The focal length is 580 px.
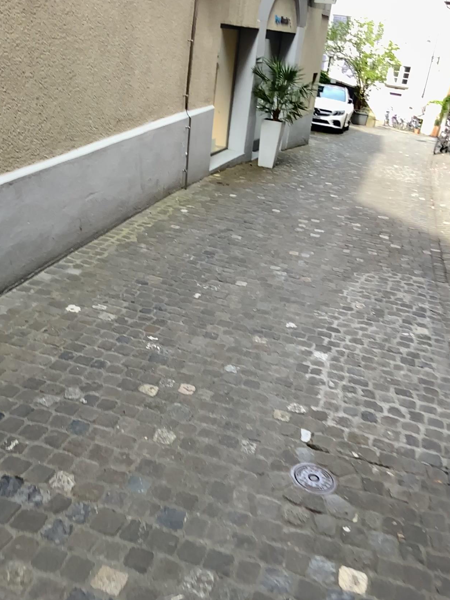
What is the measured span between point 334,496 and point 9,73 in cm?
266

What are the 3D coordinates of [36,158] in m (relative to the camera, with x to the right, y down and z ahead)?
(-1.14, -0.86, 3.49)

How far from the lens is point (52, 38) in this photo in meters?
3.45

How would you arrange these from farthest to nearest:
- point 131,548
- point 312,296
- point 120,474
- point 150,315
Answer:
1. point 312,296
2. point 150,315
3. point 120,474
4. point 131,548

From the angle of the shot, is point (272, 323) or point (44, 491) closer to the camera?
point (44, 491)

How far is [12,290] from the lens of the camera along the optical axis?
3475 millimetres

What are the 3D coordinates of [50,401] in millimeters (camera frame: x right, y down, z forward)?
(-771, 449, 2517)

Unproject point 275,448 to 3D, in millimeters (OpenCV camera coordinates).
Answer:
(214, 635, 2464)

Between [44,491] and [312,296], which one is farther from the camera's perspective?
[312,296]

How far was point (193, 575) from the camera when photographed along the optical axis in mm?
1794

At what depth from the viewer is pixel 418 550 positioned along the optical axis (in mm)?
2027

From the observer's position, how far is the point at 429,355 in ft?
11.5

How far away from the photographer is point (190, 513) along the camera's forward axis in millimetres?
2042

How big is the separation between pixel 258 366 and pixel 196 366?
0.34 metres

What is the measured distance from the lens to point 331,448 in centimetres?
252

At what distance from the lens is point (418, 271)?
16.3 feet

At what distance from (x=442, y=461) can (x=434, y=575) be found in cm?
68

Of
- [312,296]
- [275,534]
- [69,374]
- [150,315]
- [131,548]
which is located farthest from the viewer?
[312,296]

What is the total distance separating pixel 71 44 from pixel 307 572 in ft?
11.0

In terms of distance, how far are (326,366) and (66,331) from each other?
1.44 metres

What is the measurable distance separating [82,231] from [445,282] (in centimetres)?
296

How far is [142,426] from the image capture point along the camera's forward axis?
2463 millimetres
